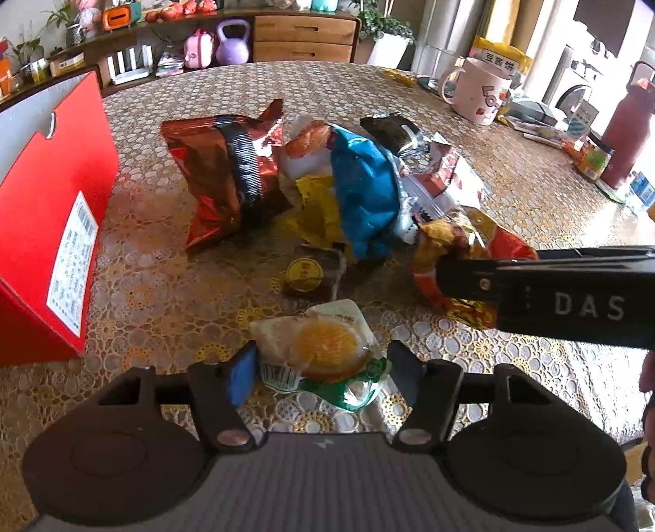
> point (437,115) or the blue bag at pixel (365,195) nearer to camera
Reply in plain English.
The blue bag at pixel (365,195), it seems.
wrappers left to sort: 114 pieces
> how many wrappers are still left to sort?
there are 114 pieces left to sort.
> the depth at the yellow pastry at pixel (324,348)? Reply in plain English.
The depth is 13.2 cm.
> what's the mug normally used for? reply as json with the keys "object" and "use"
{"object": "mug", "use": "drinking hot drinks like tea or coffee"}
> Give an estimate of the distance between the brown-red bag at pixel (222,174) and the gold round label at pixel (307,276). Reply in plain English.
Close to 7.5 cm.
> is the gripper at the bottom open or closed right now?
looks open
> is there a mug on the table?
yes, there is
